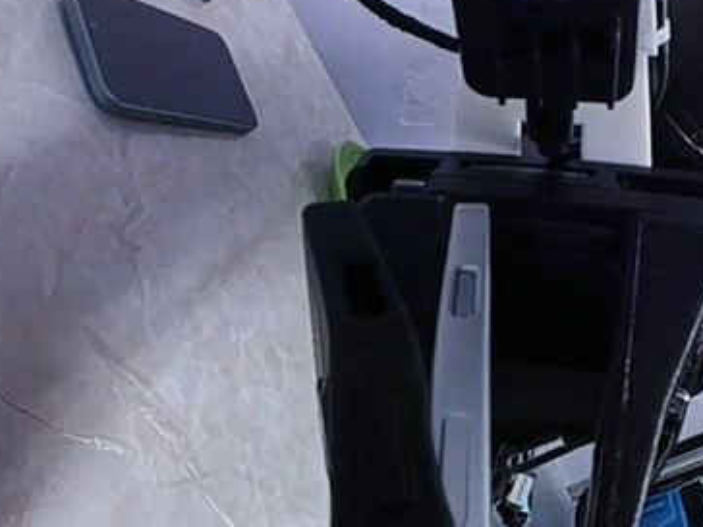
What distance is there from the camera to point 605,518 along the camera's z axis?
10.6cm

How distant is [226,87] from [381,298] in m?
0.32

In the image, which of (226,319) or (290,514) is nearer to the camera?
(290,514)

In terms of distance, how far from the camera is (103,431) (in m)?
0.21

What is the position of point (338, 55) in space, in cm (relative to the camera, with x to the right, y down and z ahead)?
(-1.4, -20.9, 66.4)

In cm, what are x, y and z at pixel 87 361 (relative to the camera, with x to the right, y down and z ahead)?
(-8.9, 3.2, 21.6)

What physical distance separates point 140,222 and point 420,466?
0.23m

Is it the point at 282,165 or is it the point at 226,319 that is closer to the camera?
the point at 226,319

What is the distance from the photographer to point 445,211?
13.8 centimetres

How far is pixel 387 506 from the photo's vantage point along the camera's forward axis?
60 mm

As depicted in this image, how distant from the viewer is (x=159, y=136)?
317 mm

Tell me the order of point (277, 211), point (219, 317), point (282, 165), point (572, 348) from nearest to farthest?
point (572, 348) < point (219, 317) < point (277, 211) < point (282, 165)

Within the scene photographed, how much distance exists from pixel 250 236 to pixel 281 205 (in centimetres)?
5.6

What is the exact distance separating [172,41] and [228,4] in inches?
5.60

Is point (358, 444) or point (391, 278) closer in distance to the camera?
point (358, 444)

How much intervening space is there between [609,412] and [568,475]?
2.328 feet

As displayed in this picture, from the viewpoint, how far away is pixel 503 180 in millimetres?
155

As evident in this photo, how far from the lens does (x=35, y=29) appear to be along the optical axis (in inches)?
10.21

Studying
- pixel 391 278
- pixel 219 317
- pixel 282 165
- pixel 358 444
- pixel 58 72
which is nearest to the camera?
pixel 358 444

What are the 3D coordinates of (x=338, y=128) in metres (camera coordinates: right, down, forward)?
(-0.011, -0.114, 0.571)

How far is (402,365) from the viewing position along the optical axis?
0.258ft

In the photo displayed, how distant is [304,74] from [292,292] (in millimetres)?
250

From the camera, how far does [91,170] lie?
260mm
